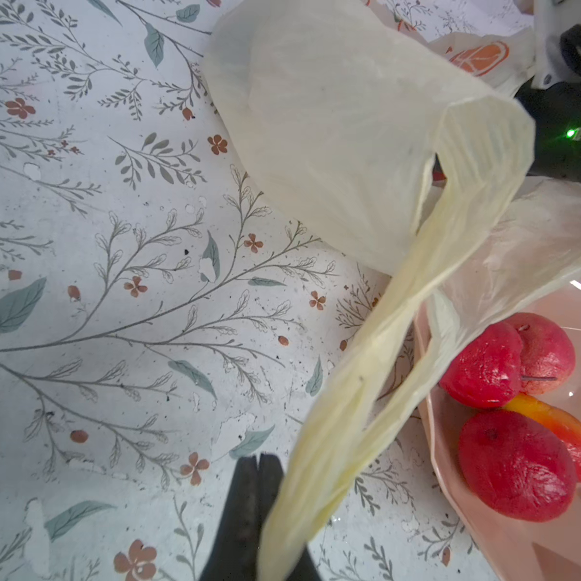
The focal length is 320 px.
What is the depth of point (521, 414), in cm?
21.5
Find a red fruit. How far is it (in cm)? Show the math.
Location: (515, 463)
Opposite edges: (494, 510), (538, 423)
Apparent size = √((538 − 494)² + (510 − 423)²) = 97 px
True size ≈ 5.7 cm
Distance = focal length × true size / apparent size = 320 × 5.7 / 97 = 18.8 cm
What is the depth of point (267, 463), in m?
0.08
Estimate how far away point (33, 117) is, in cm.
20.4
